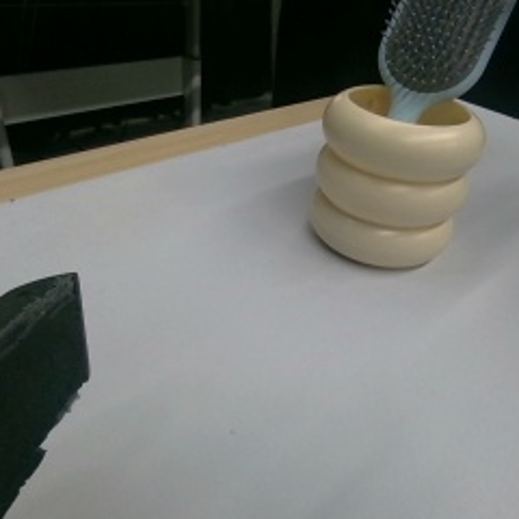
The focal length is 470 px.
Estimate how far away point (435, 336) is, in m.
0.277
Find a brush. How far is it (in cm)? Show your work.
Pixel: (442, 33)
Endpoints: (379, 61), (487, 61)
Apparent span = 487 - 379 = 108 px
Actual span ≈ 6.6 cm
Distance = focal length · actual span / apparent span = 470 · 6.6 / 108 = 28.7 cm
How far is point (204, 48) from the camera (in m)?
2.157
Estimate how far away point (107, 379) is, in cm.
22.8
